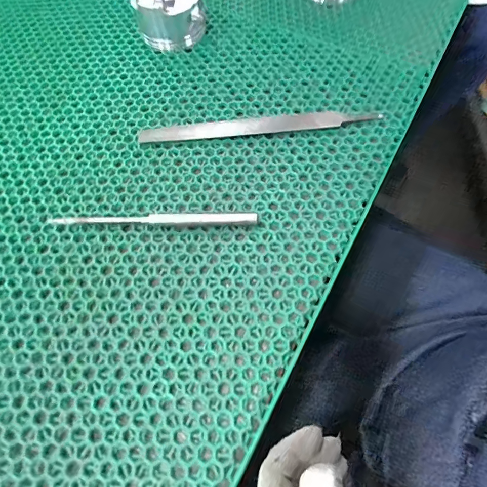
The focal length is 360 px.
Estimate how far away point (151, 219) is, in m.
0.316
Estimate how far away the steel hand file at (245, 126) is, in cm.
36.5
